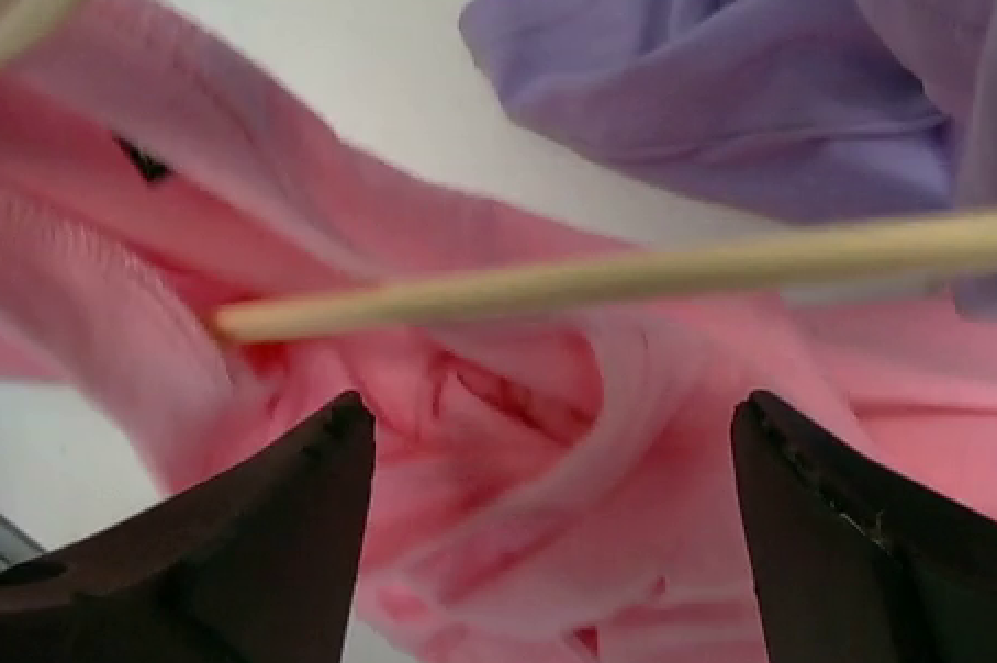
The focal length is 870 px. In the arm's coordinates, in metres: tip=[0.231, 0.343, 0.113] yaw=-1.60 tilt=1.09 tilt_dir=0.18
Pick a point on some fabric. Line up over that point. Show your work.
Fabric: pixel (554, 560)
Spot straight below the gripper: (703, 432)
Gap right in the image ≈ -0.019 m
Gap up in the image ≈ -0.032 m
Image right, in the arm's axes = (cos(yaw), sin(yaw)) = (cos(-1.60), sin(-1.60)) = (-0.029, -1.000)
Image up, in the arm's axes = (-sin(yaw), cos(yaw)) = (1.000, -0.029)
Move = gap right * image right + gap up * image up = -0.019 * (-0.029, -1.000) + (-0.032) * (1.000, -0.029) = (-0.031, 0.020) m
Target = tip + move = (0.231, 0.343) + (-0.031, 0.020) = (0.200, 0.363) m
Distance to move = sqrt((-0.031)^2 + 0.020^2) = 0.037 m
Lined up to begin with (within 0.02 m)? 0.037 >= 0.02, so no
